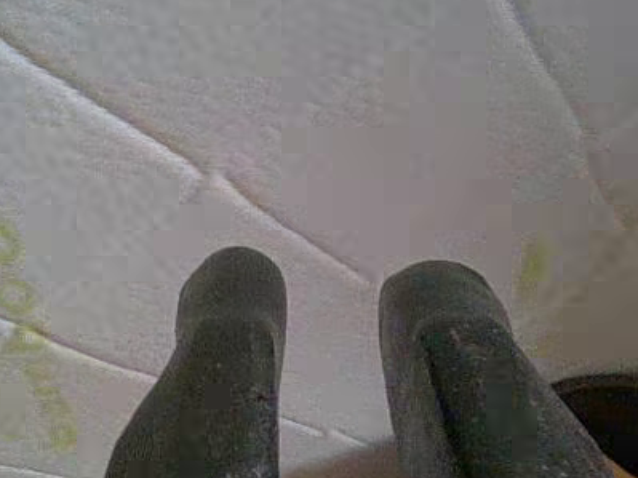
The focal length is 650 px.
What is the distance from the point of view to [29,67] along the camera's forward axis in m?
0.174

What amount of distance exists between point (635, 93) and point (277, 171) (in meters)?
0.138

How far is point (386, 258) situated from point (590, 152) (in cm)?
9.3

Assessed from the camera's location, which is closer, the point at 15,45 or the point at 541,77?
the point at 15,45

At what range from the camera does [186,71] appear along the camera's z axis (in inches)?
7.42

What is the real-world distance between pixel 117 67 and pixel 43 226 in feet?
0.222

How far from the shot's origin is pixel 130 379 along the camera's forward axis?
301 mm

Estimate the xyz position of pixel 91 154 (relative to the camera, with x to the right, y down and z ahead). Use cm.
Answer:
(-7.2, -2.7, 20.1)

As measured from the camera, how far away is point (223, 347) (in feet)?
0.233

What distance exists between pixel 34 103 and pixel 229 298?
129mm

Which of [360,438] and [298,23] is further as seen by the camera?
[360,438]

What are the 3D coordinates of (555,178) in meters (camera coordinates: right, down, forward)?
(0.098, -0.025, 0.273)

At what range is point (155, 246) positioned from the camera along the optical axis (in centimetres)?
23.9

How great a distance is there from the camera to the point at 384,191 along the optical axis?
24.9 centimetres

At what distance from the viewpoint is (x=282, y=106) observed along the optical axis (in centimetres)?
20.7

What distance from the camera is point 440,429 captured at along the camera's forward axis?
2.59 inches

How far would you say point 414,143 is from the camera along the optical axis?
235mm

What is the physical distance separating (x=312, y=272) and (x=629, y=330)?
0.792ft

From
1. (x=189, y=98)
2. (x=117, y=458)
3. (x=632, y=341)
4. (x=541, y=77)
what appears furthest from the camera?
(x=632, y=341)

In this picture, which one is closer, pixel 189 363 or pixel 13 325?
pixel 189 363

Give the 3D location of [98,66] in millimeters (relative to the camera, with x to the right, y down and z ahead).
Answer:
(-62, -48, 179)

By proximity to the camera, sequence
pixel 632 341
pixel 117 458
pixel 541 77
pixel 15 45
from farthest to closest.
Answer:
pixel 632 341, pixel 541 77, pixel 15 45, pixel 117 458

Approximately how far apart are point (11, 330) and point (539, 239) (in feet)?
0.769
